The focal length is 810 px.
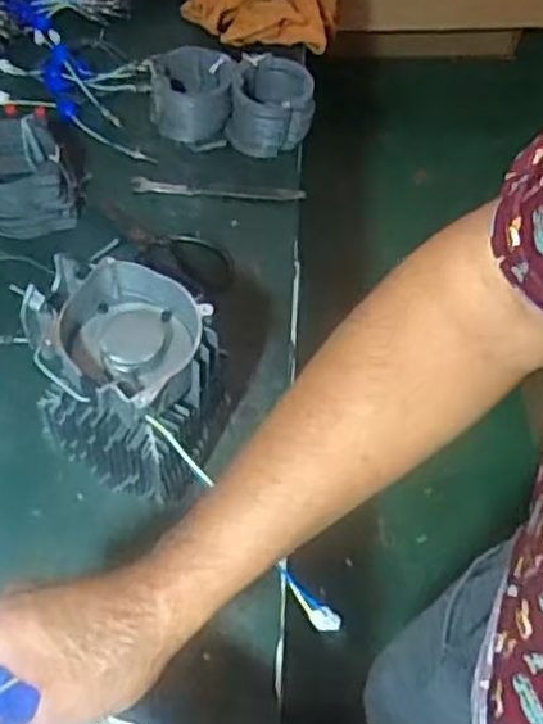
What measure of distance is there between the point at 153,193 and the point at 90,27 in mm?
323

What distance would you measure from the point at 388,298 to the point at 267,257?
53.3cm

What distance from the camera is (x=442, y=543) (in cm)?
147.0

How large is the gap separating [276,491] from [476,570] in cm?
33.4

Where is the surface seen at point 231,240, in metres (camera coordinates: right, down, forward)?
(-0.048, -0.146, 0.938)

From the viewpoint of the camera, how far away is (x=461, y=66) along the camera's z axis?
2287 millimetres

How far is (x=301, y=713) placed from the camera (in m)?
1.412

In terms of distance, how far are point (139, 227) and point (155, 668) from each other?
59.3 centimetres

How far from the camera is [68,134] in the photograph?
976mm

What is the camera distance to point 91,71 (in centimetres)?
101.9

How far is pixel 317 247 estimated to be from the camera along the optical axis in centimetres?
195.3

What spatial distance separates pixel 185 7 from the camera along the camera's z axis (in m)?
1.137

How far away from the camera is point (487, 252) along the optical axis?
0.380m

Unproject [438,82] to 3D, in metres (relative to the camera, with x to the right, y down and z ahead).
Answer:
(0.471, -0.799, 2.255)

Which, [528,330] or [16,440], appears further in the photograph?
[16,440]

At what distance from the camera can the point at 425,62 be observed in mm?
2234

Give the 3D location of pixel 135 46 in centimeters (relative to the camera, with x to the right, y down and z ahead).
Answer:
(-19.6, -45.5, 110.9)

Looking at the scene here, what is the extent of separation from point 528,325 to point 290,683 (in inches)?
46.54

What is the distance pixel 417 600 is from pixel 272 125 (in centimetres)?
89.4
